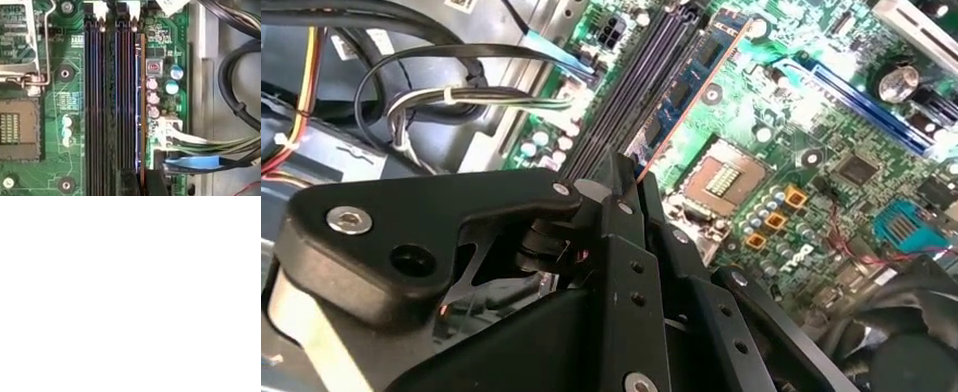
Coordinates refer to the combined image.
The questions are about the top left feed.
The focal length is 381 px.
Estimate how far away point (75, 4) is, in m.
0.250
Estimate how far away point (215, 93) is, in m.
0.263
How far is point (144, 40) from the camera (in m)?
0.247
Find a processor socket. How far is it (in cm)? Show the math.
Position in the image: (8, 128)
Edges: (10, 100), (10, 159)
Size in the image = 159 − 100 = 59 px
True size ≈ 4.0 cm
Distance from the camera = focal length × true size ÷ size in the image = 381 × 4.0 ÷ 59 = 25.8 cm
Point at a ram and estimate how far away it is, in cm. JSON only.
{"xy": [139, 109], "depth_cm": 24.4}
